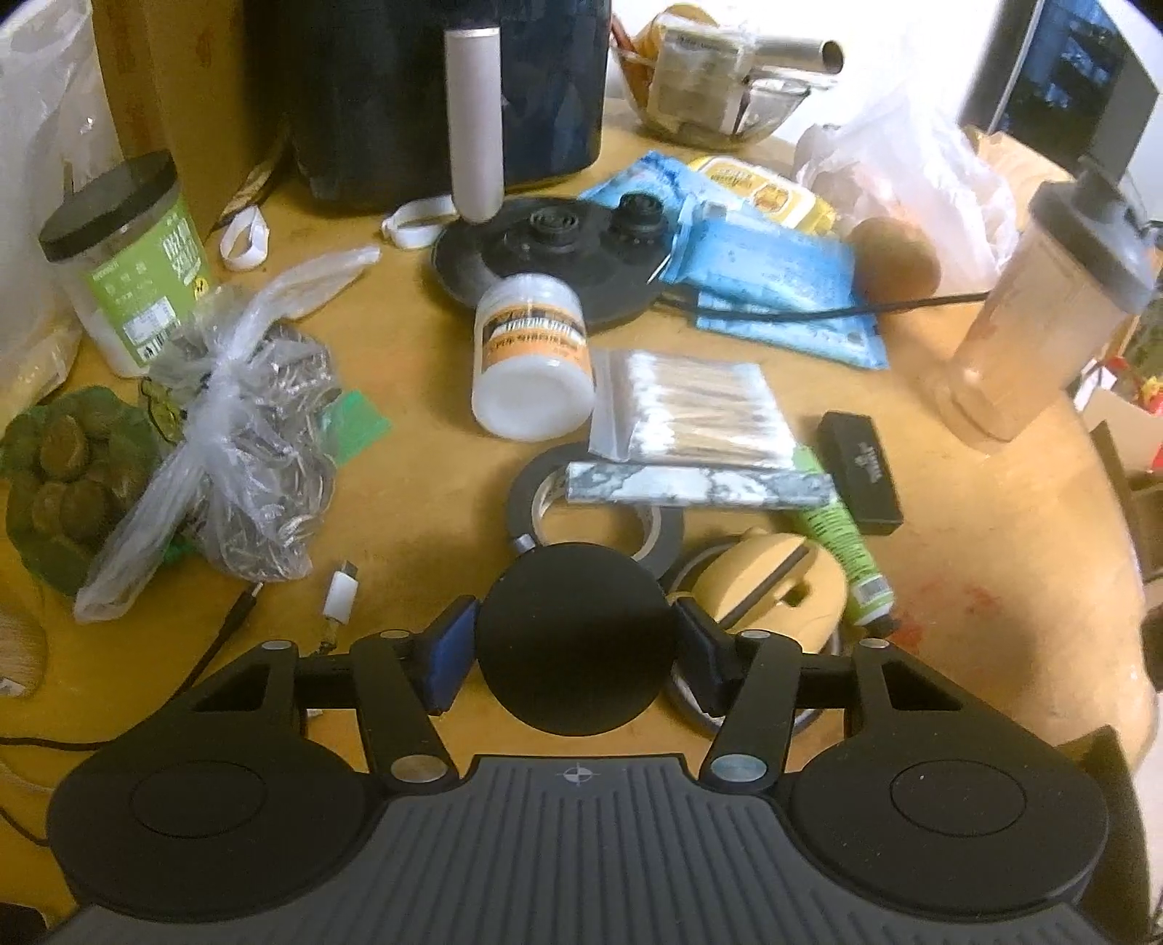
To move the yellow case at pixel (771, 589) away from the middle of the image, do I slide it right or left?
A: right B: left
A
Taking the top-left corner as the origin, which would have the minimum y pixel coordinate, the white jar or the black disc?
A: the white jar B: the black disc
A
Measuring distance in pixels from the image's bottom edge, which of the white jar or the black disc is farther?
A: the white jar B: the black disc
A
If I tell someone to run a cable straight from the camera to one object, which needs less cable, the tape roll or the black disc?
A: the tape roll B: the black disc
B
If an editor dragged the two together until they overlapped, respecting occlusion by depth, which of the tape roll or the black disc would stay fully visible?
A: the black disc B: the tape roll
A
